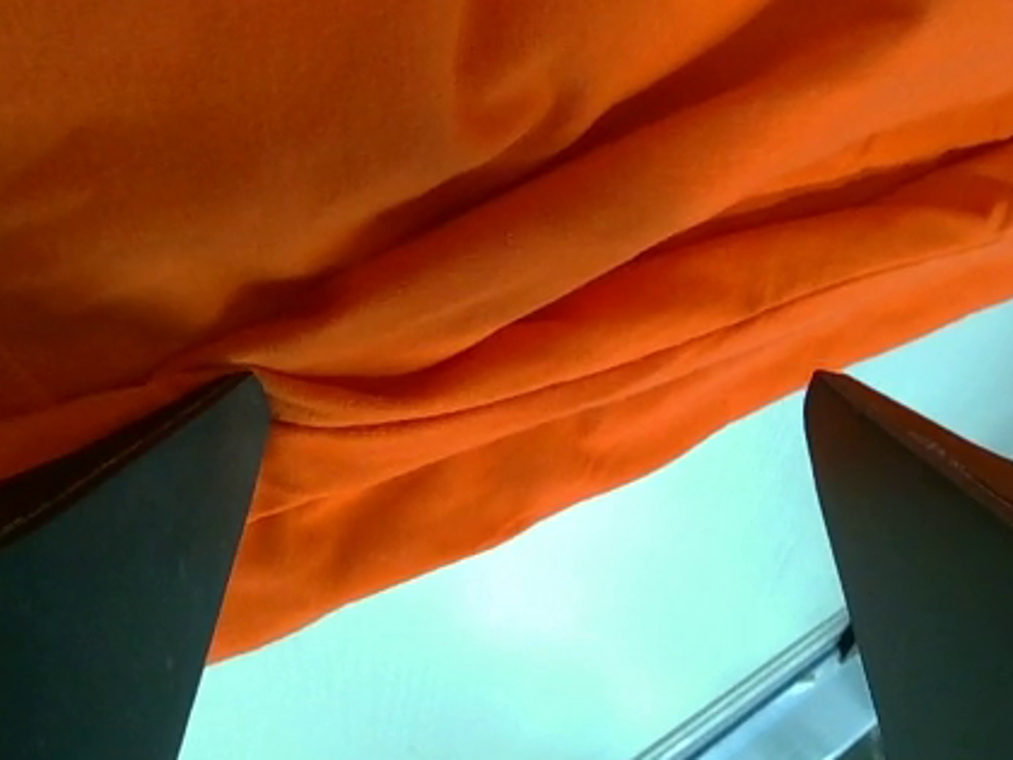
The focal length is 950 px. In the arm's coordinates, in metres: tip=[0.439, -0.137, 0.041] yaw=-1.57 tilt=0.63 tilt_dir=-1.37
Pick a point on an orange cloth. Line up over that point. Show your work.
Orange cloth: pixel (524, 71)
Going straight down, the gripper lands at: (499, 356)
Offset right in the image ≈ 0.008 m
Offset up in the image ≈ 0.049 m
Image right, in the arm's axes = (cos(yaw), sin(yaw)) = (cos(-1.57), sin(-1.57)) = (0.001, -1.000)
Image up, in the arm's axes = (-sin(yaw), cos(yaw)) = (1.000, 0.001)
Move = offset right × image right + offset up × image up = 0.008 × (0.001, -1.000) + 0.049 × (1.000, 0.001) = (0.049, -0.008) m
New position = tip + move = (0.439, -0.137) + (0.049, -0.008) = (0.488, -0.145) m
Distance to move = √(0.049² + (-0.008)²) = 0.050 m
Already lined up (within 0.02 m)? 0.050 ≥ 0.02, so no
